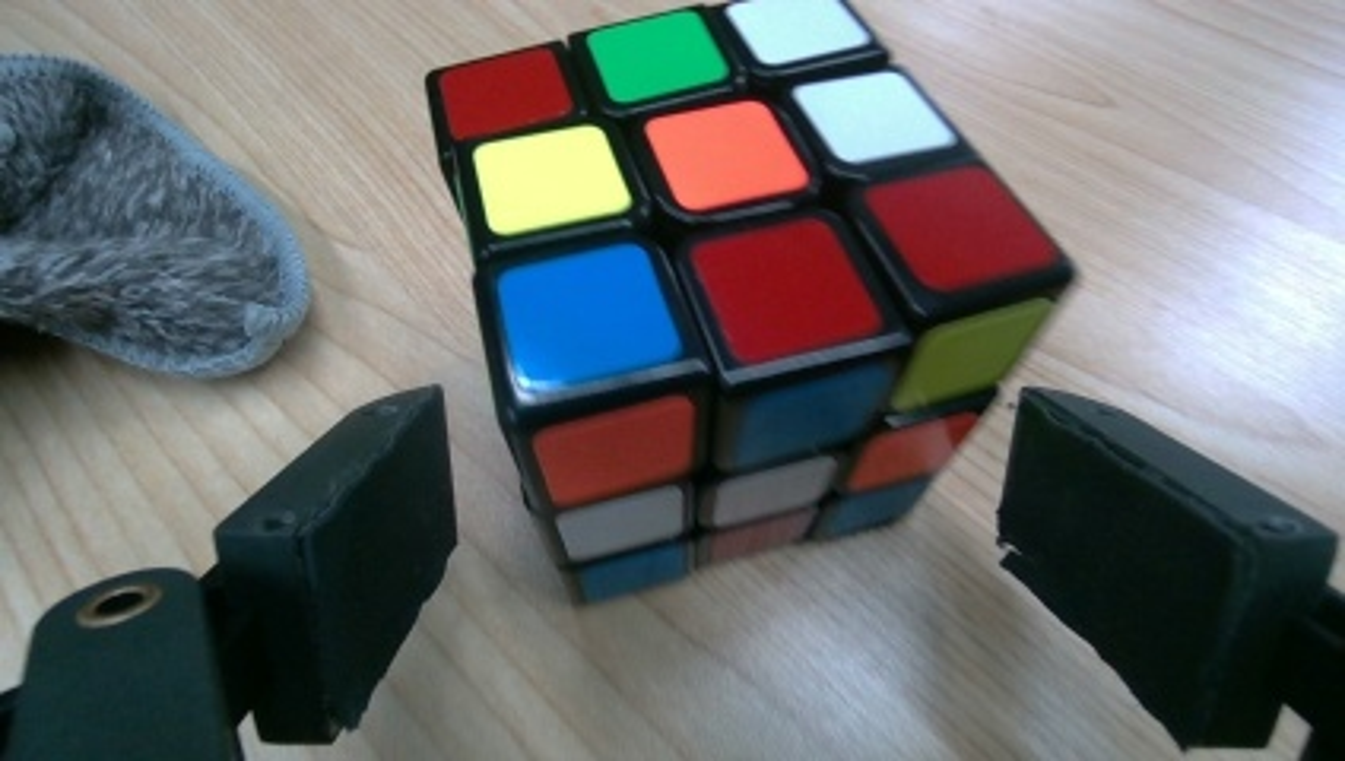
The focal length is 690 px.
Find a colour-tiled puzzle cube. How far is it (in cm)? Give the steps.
Location: (772, 277)
Edge pixels: (486, 342), (1021, 206)
Apparent size = √((1021 - 486)² + (342 - 206)²) = 552 px
Actual size ≈ 5.4 cm
Depth = focal length · actual size / apparent size = 690 · 5.4 / 552 = 6.8 cm
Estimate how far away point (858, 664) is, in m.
0.100
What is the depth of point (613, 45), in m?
0.086
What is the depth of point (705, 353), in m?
0.061
